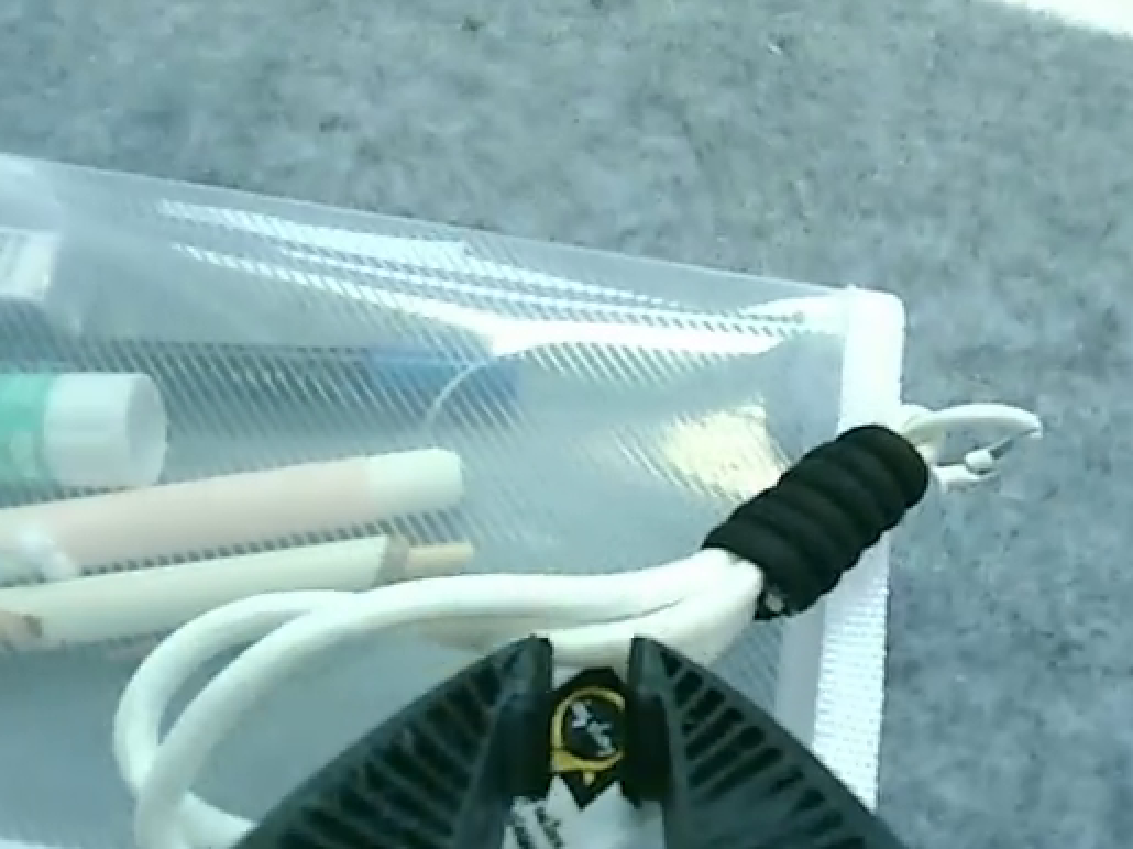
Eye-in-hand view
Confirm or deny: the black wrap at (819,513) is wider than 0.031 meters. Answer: no
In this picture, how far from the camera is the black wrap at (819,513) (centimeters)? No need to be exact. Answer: About 15 centimeters from the camera.
